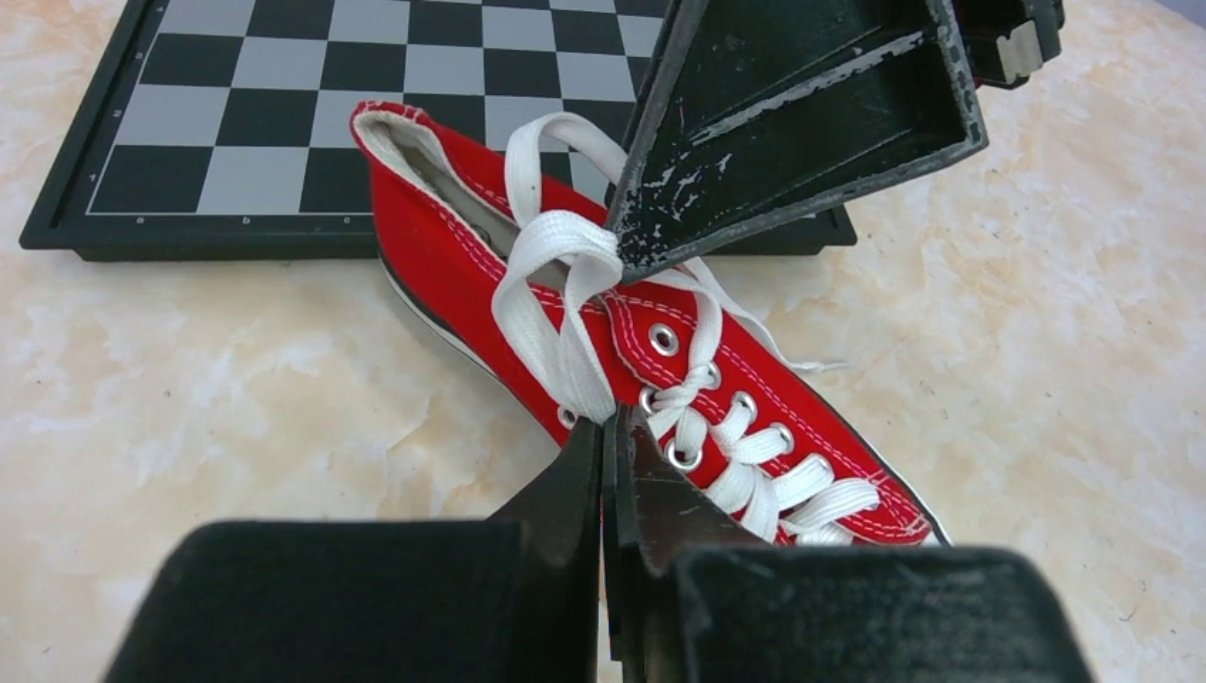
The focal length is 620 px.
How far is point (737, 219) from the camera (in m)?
0.135
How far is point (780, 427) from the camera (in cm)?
18.0
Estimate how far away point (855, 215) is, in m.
0.309
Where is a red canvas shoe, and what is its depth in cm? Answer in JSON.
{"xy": [809, 483], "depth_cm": 17.3}
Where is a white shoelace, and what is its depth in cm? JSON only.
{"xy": [563, 238], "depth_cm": 13.7}
